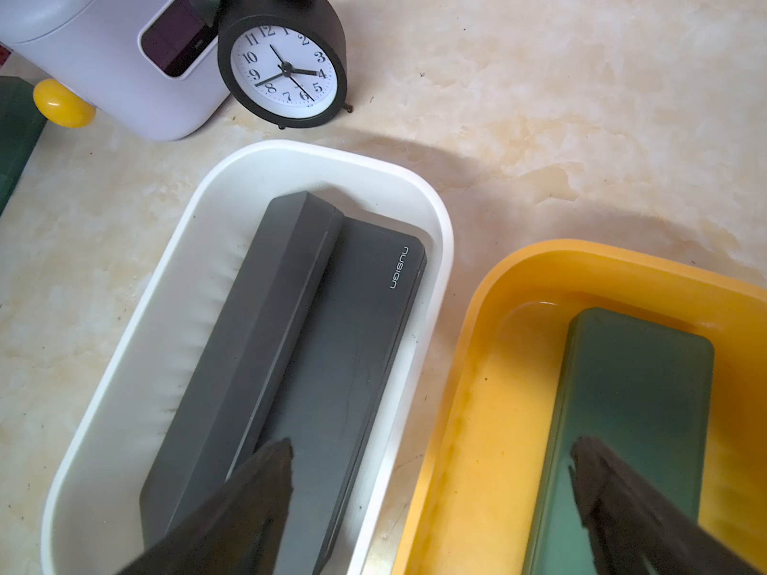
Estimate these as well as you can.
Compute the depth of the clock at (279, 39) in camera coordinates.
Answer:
21.6 cm
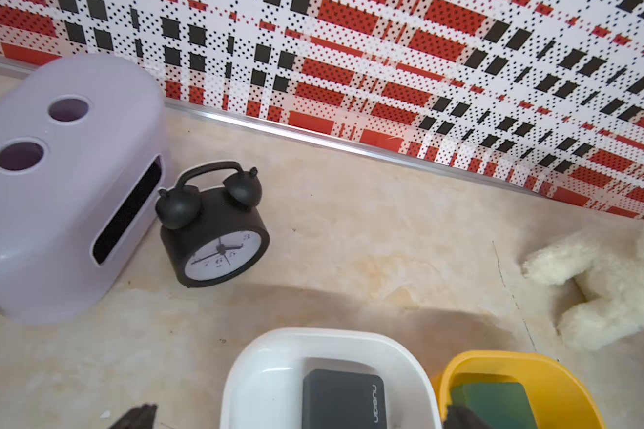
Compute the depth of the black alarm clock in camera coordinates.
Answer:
25.5 cm
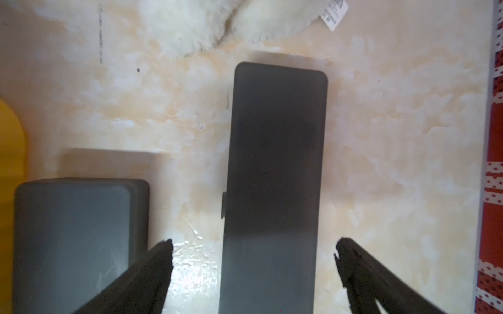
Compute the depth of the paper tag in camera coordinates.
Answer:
15.3 cm
